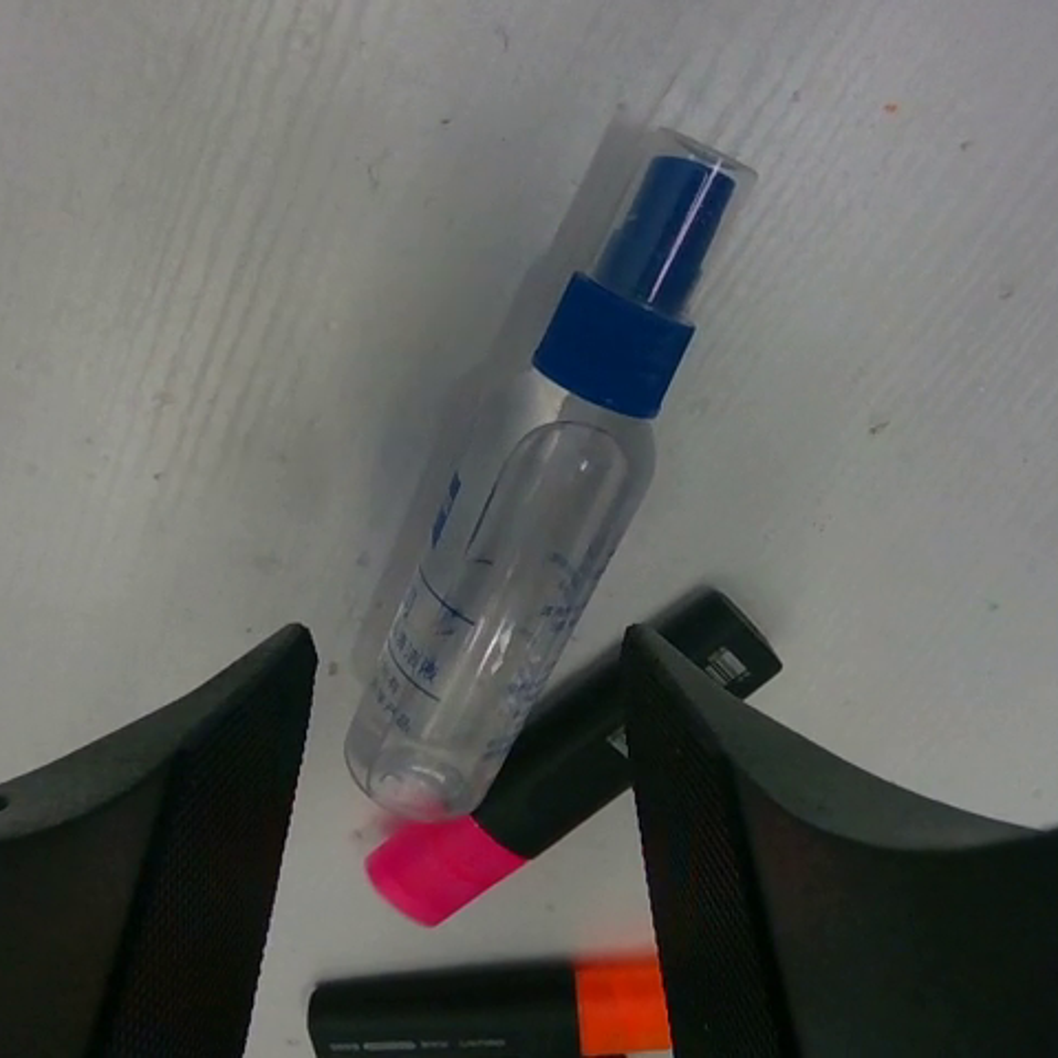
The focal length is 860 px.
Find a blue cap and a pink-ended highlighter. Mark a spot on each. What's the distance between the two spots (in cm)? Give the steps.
Blue cap: at (616, 340), depth ≈ 12.9 cm
Pink-ended highlighter: at (567, 765), depth ≈ 18.2 cm
Difference across the image ≈ 7.8 cm
Depth difference = 18.2 − 12.9 = 5.3 cm
Total distance = √(difference across the image² + depth difference²) = √(7.8² + 5.3²) = 9.4 cm
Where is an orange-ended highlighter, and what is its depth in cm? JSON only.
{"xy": [523, 1008], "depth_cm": 22.4}
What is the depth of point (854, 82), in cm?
13.6
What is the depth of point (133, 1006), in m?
0.076
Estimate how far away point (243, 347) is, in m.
0.152
